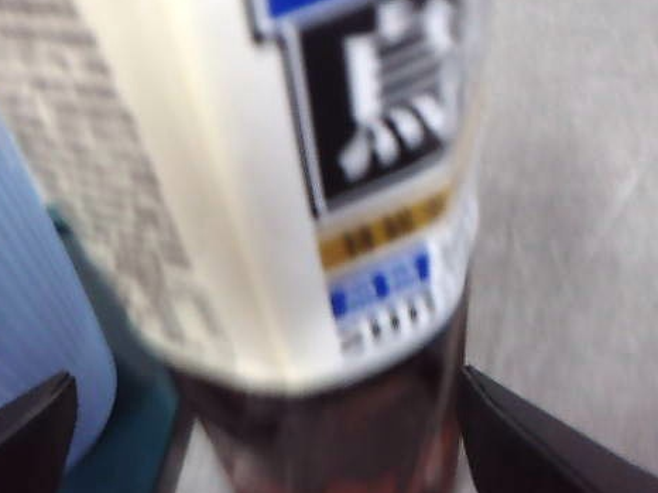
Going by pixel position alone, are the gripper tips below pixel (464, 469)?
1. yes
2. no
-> 2
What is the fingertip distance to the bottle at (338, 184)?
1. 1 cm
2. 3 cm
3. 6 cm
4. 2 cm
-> 3
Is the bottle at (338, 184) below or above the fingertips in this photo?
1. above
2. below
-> 1
